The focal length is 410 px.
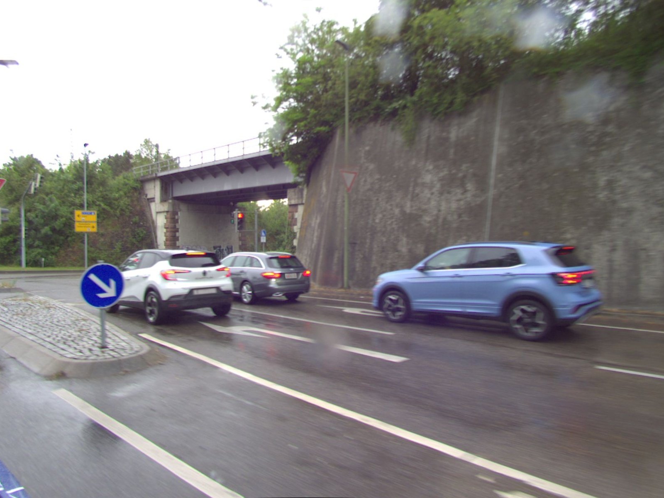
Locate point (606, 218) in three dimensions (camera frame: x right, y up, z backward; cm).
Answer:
(595, 66, -935)

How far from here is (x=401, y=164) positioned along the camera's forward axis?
1333 centimetres

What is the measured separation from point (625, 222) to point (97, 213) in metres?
40.3

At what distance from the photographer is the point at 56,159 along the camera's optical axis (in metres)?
38.8

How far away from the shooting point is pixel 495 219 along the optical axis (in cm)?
1100

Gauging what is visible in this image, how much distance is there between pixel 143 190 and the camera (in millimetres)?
42010

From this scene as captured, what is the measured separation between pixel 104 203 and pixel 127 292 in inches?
1516

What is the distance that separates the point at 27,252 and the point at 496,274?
3745 centimetres

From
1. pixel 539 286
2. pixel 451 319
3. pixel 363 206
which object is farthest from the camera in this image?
pixel 363 206

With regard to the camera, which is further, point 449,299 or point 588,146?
point 588,146

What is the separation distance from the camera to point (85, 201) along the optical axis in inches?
1453

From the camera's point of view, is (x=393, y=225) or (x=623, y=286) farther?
(x=393, y=225)

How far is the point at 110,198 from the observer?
126ft

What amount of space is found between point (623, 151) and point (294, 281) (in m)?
8.20

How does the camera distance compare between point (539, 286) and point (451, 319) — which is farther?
point (451, 319)

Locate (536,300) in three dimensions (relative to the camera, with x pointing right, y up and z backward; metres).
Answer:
(3.18, -0.79, -6.65)

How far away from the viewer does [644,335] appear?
340 inches

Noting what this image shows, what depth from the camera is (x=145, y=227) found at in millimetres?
40274

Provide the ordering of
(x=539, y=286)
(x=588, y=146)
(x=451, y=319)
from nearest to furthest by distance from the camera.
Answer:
(x=539, y=286) < (x=451, y=319) < (x=588, y=146)

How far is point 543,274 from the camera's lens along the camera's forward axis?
6603 millimetres

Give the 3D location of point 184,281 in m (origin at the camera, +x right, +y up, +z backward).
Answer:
(-2.96, -0.63, -8.14)

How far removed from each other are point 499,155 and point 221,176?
27.3 metres

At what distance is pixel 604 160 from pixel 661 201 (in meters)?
1.41
